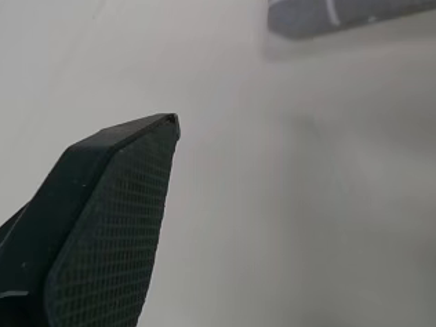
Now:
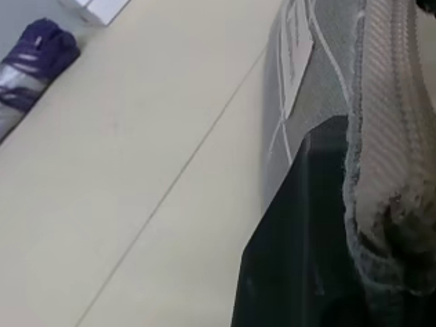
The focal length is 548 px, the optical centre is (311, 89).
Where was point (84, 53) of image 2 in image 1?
out of view
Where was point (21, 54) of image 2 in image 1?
out of view
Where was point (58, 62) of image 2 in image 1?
out of view
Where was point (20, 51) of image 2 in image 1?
out of view
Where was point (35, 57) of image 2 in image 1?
out of view
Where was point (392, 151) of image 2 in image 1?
out of view
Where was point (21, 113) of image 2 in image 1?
out of view
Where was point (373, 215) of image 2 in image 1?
out of view
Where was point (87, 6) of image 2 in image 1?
out of view
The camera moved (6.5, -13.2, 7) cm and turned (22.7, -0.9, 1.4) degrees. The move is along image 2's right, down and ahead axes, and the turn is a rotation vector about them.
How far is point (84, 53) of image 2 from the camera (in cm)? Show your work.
Match in image 1: out of view, so can't triangulate
Estimated depth ≈ 52.2 cm
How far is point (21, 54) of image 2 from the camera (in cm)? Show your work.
Match in image 1: out of view, so can't triangulate
Estimated depth ≈ 50.5 cm
